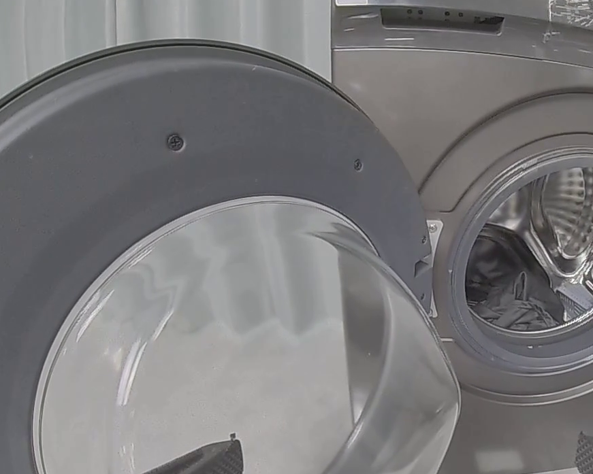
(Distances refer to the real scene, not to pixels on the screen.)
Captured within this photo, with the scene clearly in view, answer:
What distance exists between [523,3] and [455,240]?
265 millimetres

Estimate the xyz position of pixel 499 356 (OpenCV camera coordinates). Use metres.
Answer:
(0.274, 0.167, 0.417)

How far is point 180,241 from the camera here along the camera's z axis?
179 mm

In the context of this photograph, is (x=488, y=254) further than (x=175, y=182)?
Yes

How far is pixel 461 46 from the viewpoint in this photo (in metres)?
0.30

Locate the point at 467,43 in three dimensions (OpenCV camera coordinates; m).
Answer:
(0.154, -0.194, 0.295)

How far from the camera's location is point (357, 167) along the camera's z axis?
0.25m

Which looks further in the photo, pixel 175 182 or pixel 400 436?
pixel 400 436

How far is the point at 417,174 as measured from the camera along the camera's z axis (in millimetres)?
358

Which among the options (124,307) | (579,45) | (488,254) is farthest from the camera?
(488,254)

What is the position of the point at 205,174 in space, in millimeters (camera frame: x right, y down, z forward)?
(-45, -31, 179)

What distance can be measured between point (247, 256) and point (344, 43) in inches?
9.71

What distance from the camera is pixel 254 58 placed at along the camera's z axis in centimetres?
18.9

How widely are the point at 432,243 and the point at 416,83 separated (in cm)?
17.9

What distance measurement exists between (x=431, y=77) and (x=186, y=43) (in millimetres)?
244

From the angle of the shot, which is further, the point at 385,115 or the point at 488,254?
the point at 488,254

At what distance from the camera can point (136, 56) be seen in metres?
0.15

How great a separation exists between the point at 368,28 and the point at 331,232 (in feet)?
0.72

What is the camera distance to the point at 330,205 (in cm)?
24.0

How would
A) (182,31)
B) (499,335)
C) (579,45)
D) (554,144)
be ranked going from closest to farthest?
(579,45) < (554,144) < (499,335) < (182,31)

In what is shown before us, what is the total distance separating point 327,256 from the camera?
0.822ft

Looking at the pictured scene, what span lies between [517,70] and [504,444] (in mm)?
575

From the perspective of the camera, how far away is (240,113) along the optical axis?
18.1 centimetres
